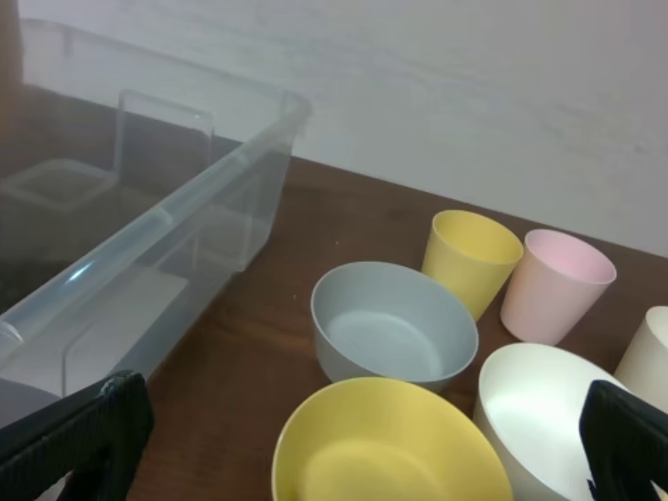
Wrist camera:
the spot at (103, 340) range from camera: 217mm
foreground pick, the spot at (405, 43) vs the spot at (273, 341): The spot at (273, 341)
camera-to-spot at (226, 176) distance: 253mm
front-most of the spot at (377, 247), the spot at (237, 61): The spot at (377, 247)
the spot at (25, 288) camera range: 324mm
